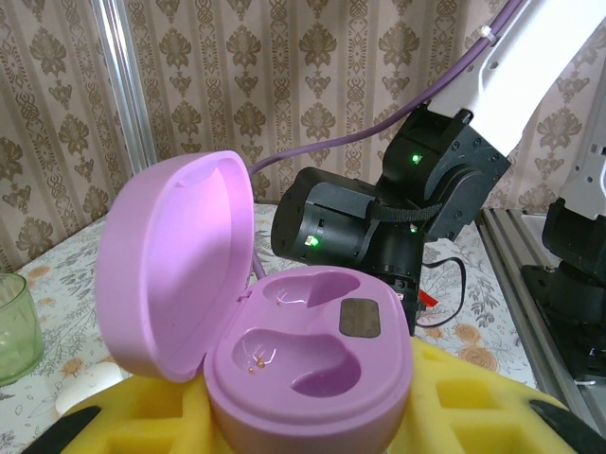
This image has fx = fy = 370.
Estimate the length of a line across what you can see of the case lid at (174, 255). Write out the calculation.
Real size ≈ 4.6 cm
Edges: (159, 375), (188, 154)
Apparent size = √((188 − 159)² + (375 − 154)²) = 223 px
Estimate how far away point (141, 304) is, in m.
0.061
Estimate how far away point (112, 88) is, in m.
0.740
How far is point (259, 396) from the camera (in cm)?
6.5
